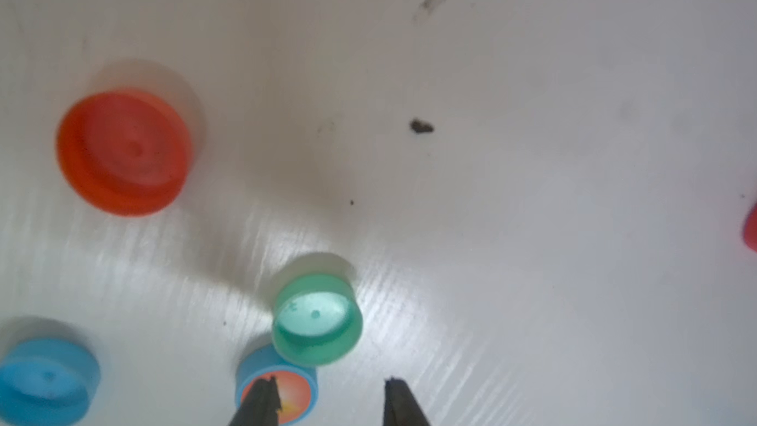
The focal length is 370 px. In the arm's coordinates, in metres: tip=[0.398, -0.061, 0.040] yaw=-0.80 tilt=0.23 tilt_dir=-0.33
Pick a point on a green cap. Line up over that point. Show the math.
Green cap: pixel (315, 309)
Spot straight below the gripper: (320, 351)
Offset right in the image ~ 0.000 m
Offset up in the image ~ 0.011 m
Image right, in the arm's axes = (cos(yaw), sin(yaw)) = (cos(-0.80), sin(-0.80)) = (0.697, -0.717)
Image up, in the arm's axes = (-sin(yaw), cos(yaw)) = (0.717, 0.697)
Move = offset right * image right + offset up * image up = 0.000 * (0.697, -0.717) + 0.011 * (0.717, 0.697) = (0.008, 0.008) m
New position = tip + move = (0.398, -0.061) + (0.008, 0.008) = (0.406, -0.053) m
Length of the move = sqrt(0.008**2 + 0.008**2) = 0.011 m
Lined up to begin with (within 0.02 m)? 0.011 < 0.02, so yes
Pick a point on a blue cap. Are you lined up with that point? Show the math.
Blue cap: pixel (41, 387)
Spot straight below the gripper: (320, 351)
Offset right in the image ~ -0.080 m
Offset up in the image ~ -0.006 m
Image right, in the arm's axes = (cos(yaw), sin(yaw)) = (cos(-0.80), sin(-0.80)) = (0.697, -0.717)
Image up, in the arm's axes = (-sin(yaw), cos(yaw)) = (0.717, 0.697)
Move = offset right * image right + offset up * image up = -0.080 * (0.697, -0.717) + (-0.006) * (0.717, 0.697) = (-0.060, 0.053) m
New position = tip + move = (0.398, -0.061) + (-0.060, 0.053) = (0.338, -0.008) m
Length of the move = sqrt((-0.060)**2 + 0.053**2) = 0.080 m
Lined up (within 0.02 m)? 0.080 >= 0.02, so no
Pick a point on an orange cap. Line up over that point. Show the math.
Orange cap: pixel (125, 149)
Spot straight below the gripper: (320, 351)
Offset right in the image ~ -0.043 m
Offset up in the image ~ 0.059 m
Image right, in the arm's axes = (cos(yaw), sin(yaw)) = (cos(-0.80), sin(-0.80)) = (0.697, -0.717)
Image up, in the arm's axes = (-sin(yaw), cos(yaw)) = (0.717, 0.697)
Move = offset right * image right + offset up * image up = -0.043 * (0.697, -0.717) + 0.059 * (0.717, 0.697) = (0.012, 0.072) m
New position = tip + move = (0.398, -0.061) + (0.012, 0.072) = (0.410, 0.011) m
Length of the move = sqrt(0.012**2 + 0.072**2) = 0.073 m
Lined up to begin with (within 0.02 m)? 0.073 >= 0.02, so no
